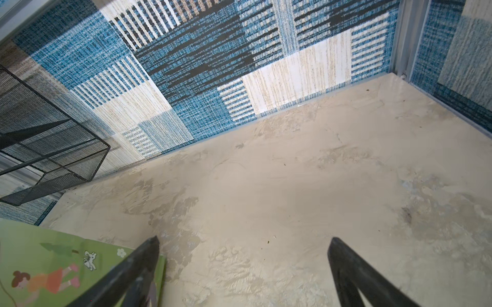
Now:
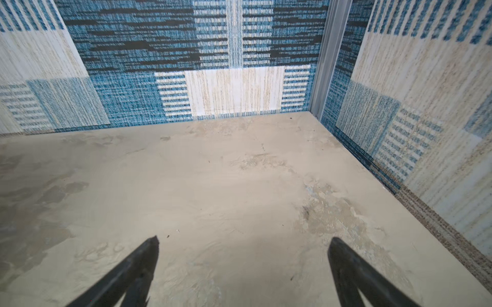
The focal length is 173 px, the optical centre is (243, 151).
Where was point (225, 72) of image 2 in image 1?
[281, 63]
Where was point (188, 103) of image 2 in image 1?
[250, 105]
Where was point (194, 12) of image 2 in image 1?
[240, 17]
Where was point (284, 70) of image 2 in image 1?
[351, 33]
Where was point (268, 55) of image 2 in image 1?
[328, 25]
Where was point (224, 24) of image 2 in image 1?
[272, 13]
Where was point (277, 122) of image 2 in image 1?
[349, 101]
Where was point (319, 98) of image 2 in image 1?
[406, 49]
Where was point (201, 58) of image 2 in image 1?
[254, 59]
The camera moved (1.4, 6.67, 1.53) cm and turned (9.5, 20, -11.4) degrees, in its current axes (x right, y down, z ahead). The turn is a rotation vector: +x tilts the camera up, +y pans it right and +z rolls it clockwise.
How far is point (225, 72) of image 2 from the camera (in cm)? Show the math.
In image 1: (281, 63)
Lens distortion: small, but non-square pixels can throw off triangulation
Depth by eye ≈ 43.6 cm
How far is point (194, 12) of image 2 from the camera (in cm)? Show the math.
In image 1: (240, 17)
Lens distortion: small, but non-square pixels can throw off triangulation
Depth by eye ≈ 36.3 cm
